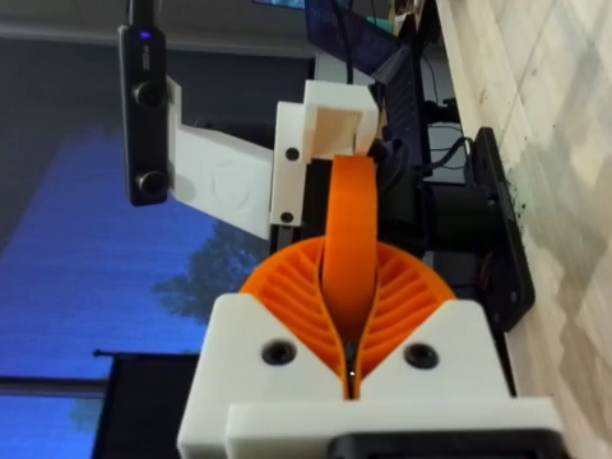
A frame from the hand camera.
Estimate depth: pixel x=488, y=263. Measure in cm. ~42.3 cm.
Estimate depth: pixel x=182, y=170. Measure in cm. ~28.4 cm.
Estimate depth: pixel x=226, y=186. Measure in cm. ~28.4 cm.
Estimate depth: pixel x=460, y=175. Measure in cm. ~56.4 cm.
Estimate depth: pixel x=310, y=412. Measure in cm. ~7.2 cm.
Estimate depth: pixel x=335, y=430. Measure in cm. ~7.0 cm.
